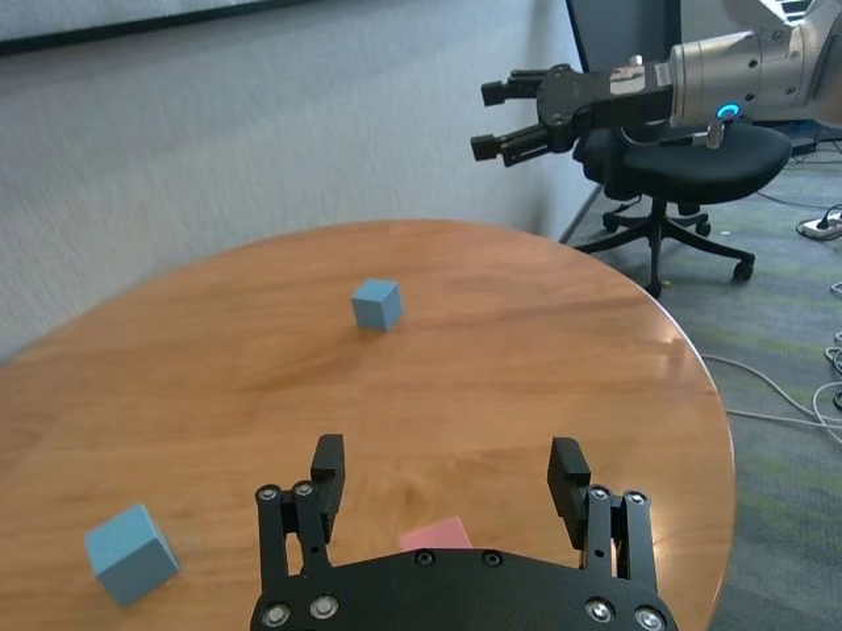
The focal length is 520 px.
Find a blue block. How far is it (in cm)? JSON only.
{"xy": [129, 555], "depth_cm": 25.0}
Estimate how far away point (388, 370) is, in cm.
39.1
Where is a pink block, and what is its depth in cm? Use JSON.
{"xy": [445, 533], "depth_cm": 25.1}
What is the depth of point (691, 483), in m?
0.273
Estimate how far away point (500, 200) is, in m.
1.485
